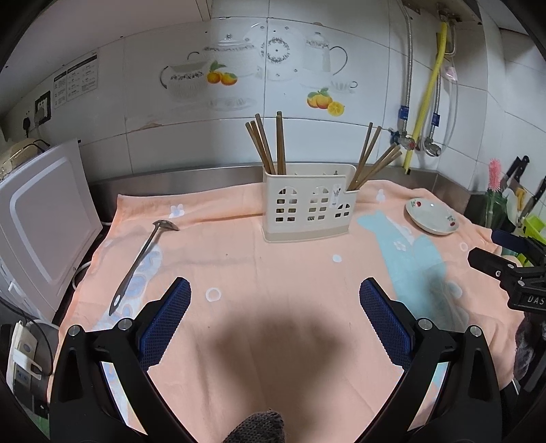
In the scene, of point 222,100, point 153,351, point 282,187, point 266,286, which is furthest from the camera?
point 222,100

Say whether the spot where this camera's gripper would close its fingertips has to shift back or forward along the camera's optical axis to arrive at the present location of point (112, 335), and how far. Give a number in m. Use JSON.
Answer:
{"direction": "back", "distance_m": 0.077}

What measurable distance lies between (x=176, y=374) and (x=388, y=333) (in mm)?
247

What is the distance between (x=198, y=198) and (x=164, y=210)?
0.307 feet

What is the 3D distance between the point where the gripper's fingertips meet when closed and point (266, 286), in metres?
0.207

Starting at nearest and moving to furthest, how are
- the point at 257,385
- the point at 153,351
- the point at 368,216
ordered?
the point at 153,351 < the point at 257,385 < the point at 368,216

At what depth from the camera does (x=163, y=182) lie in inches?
17.15

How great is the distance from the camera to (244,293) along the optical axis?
0.311m

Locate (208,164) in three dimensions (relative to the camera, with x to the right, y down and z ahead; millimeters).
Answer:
(-156, -132, 466)

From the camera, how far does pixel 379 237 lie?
0.449 m

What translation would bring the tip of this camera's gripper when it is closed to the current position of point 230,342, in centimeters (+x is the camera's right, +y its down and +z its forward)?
(-5.8, 12.6, 10.7)

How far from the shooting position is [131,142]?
1.274 feet

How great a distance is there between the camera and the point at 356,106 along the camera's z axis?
451mm

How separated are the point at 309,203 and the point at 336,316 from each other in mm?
205

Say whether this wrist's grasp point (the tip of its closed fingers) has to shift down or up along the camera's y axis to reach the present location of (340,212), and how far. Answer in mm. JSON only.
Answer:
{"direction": "up", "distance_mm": 51}

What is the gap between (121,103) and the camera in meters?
0.328

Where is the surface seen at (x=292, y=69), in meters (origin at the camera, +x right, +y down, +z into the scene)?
(0.039, -0.335, 0.380)

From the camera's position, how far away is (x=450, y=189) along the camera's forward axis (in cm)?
54.4

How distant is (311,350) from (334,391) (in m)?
0.067

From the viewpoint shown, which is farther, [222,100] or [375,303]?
[222,100]

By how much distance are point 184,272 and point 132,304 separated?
11.0 cm

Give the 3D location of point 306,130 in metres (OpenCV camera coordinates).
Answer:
(0.076, -0.216, 0.467)

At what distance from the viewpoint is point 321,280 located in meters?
0.338

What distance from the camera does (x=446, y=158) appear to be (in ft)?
1.819

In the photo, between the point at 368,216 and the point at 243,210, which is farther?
the point at 368,216

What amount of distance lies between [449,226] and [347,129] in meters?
0.416
